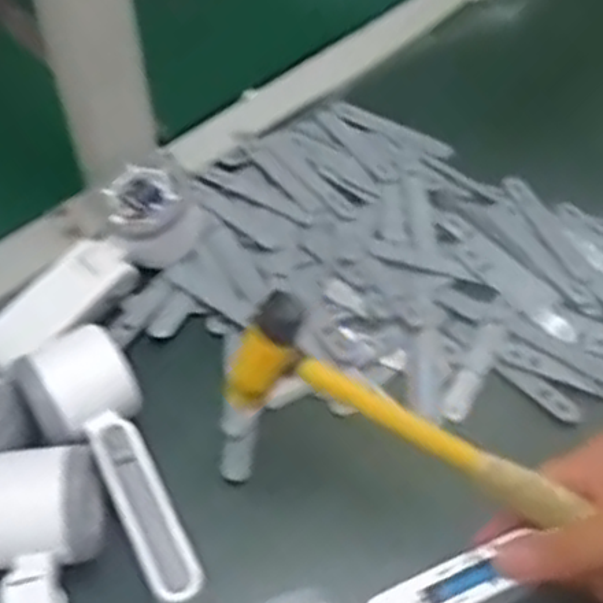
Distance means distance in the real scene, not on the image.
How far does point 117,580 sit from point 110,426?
7.8 centimetres

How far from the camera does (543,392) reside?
55.3 centimetres

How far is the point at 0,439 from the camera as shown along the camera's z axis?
0.487 meters

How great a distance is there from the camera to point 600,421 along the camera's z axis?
1.790ft

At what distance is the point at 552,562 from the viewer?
0.443 metres

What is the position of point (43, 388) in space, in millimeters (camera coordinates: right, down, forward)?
(-137, 46, 496)

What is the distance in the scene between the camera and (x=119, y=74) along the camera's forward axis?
21.35 inches

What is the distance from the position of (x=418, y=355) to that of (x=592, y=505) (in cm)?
14.5

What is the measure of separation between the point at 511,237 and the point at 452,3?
0.263 metres

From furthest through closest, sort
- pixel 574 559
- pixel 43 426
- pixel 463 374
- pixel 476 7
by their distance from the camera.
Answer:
pixel 476 7 > pixel 463 374 > pixel 43 426 > pixel 574 559

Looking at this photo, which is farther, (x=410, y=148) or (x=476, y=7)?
(x=476, y=7)

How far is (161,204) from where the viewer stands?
0.575 m

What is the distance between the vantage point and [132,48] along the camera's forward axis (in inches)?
21.09

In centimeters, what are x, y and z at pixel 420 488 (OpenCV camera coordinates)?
(6.5, 10.3, 51.3)

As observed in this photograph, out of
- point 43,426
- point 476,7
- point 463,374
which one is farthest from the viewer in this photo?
point 476,7

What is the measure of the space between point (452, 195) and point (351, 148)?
0.262 ft

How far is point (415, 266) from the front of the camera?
23.31 inches

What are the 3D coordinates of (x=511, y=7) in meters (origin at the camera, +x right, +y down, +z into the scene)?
(0.175, -0.245, 0.764)

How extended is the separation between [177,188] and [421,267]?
6.41 inches

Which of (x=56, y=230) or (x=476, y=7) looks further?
(x=476, y=7)

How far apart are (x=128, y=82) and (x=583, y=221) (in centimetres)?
31.5

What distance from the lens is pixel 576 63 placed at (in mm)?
751
